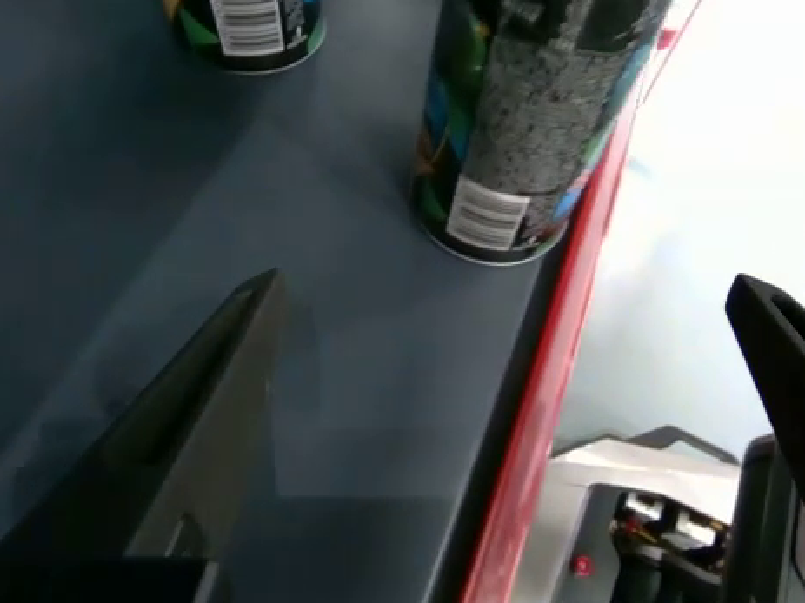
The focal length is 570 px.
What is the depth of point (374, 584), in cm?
16.6
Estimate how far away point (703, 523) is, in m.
0.967
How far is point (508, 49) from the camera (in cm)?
13.4
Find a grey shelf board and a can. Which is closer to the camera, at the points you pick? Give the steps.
Grey shelf board: at (134, 176), depth ≈ 21.6 cm
Can: at (541, 56), depth ≈ 13.3 cm
Comparison: 13.3 < 21.6
Answer: can
